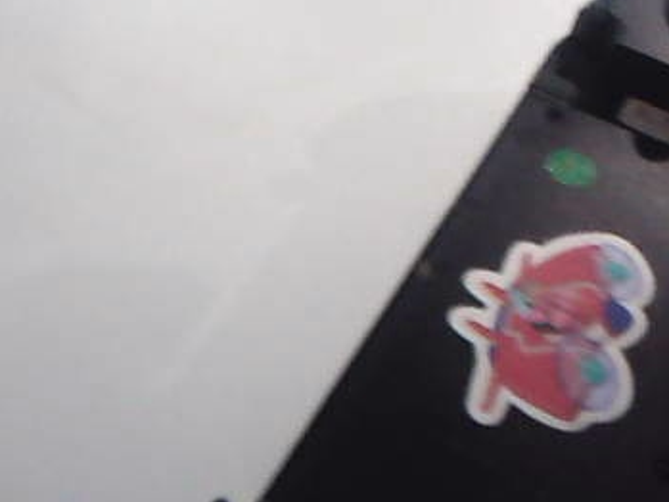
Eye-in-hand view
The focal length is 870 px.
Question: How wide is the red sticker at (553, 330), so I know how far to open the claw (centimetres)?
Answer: 3.7 centimetres wide.

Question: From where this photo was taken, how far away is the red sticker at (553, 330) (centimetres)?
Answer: Depth: 16.3 centimetres.

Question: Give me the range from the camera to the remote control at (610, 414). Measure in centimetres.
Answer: 15.4 centimetres from the camera.

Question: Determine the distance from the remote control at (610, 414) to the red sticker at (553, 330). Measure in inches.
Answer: Roughly 0.7 inches in a straight line.

